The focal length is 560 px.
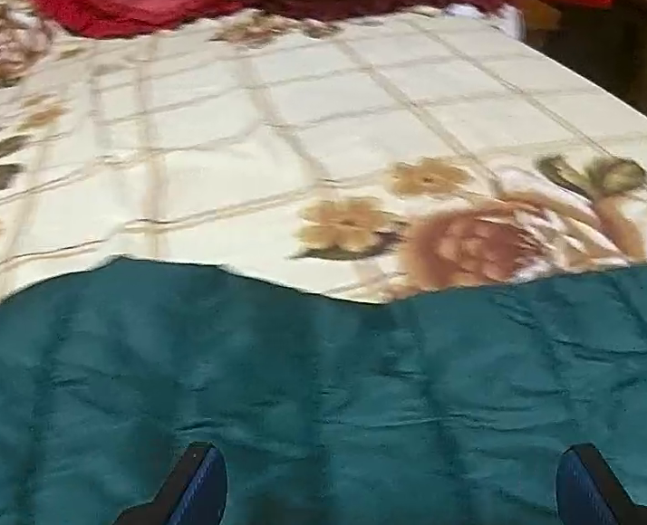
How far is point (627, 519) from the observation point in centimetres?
7.5

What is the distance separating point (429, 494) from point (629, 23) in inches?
39.94

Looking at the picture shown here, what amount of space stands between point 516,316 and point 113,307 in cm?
16.8

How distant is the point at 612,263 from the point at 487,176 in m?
0.108

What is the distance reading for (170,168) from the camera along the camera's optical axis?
39.7cm

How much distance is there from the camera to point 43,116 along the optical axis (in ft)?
1.705

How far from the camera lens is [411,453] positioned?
18.8cm

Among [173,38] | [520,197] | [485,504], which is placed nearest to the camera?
[485,504]

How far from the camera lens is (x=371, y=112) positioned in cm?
44.8

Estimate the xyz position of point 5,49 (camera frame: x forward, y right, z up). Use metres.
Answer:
(0.773, -0.531, 0.360)

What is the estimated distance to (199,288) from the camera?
0.711ft

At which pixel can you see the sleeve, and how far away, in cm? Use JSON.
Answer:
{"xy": [379, 391], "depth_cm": 21.0}

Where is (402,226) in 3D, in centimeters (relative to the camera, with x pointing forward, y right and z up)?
(32.8, 4.7, 2.1)

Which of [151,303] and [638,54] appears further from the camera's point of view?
[638,54]

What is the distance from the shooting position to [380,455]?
0.187 m

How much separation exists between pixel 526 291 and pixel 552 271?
53mm

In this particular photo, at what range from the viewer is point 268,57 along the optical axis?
0.568 metres
